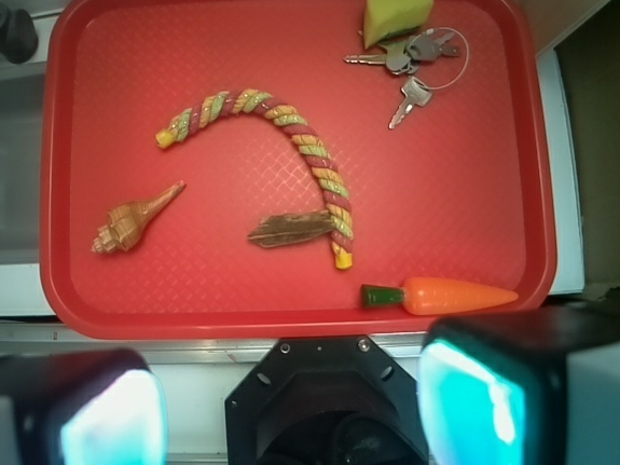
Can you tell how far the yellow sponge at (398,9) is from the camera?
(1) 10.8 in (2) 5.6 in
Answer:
1
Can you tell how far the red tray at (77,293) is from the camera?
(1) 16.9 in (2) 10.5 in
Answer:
2
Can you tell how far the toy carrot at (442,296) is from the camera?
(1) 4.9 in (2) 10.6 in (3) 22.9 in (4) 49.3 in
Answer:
2
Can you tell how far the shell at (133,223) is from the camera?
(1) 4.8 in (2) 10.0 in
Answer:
2
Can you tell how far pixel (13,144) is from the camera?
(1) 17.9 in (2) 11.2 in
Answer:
2
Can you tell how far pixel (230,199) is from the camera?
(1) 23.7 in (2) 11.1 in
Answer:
2
